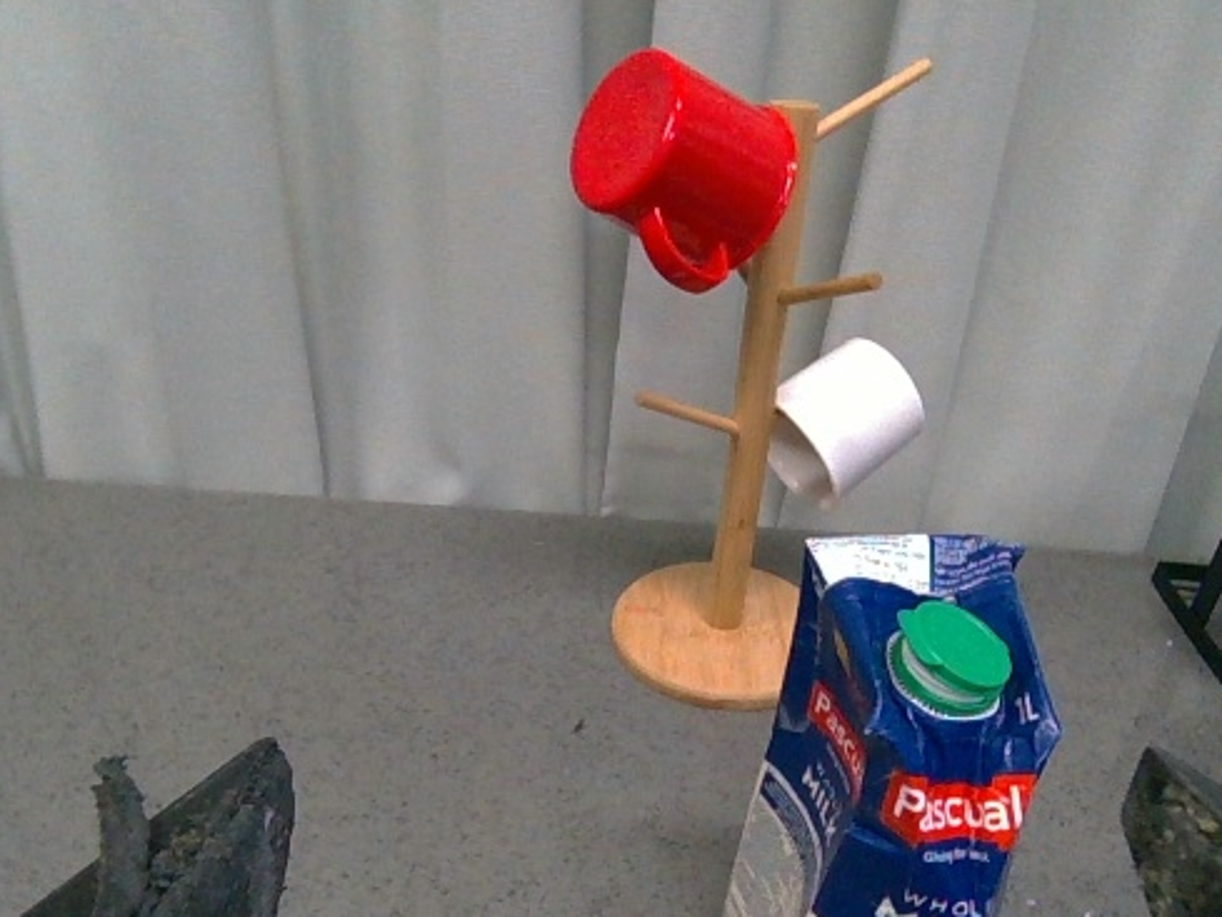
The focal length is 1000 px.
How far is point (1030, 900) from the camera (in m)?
0.45
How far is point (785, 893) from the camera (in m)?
0.35
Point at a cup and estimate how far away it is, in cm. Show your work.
Position in the image: (845, 416)
Edges: (799, 373), (878, 466)
Apparent span = sqrt((878 - 799)**2 + (466 - 373)**2) = 122 px
Actual span ~ 6.4 cm
Distance from the camera = focal length * actual span / apparent span = 1000 * 6.4 / 122 = 52.5 cm
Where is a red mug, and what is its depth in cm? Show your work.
Position in the image: (690, 166)
Edges: (580, 122), (775, 223)
Apparent span = sqrt((775 - 580)**2 + (223 - 122)**2) = 220 px
Actual span ~ 9.2 cm
Distance from the camera = focal length * actual span / apparent span = 1000 * 9.2 / 220 = 41.8 cm
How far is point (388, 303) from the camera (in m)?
0.64
